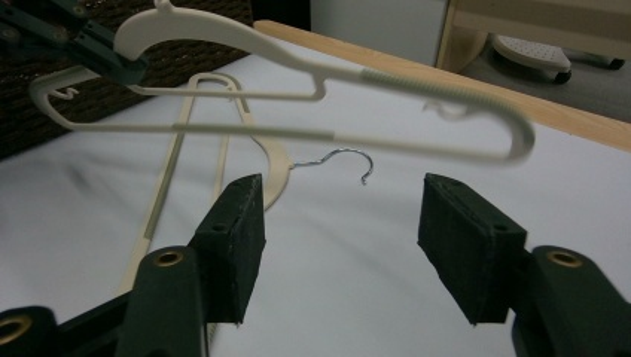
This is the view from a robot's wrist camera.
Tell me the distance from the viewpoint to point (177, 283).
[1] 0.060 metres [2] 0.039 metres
1

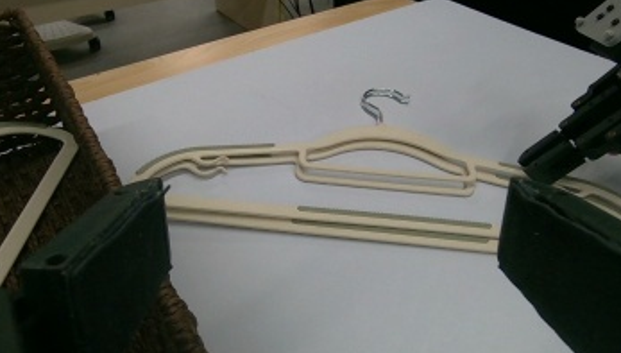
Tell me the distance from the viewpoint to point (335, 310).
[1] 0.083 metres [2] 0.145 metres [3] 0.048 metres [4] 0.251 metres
4

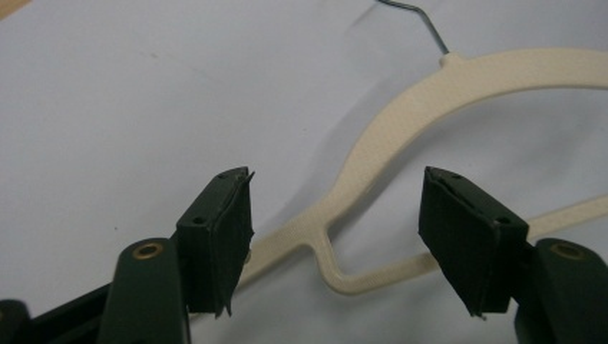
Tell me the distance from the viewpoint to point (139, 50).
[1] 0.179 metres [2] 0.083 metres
1

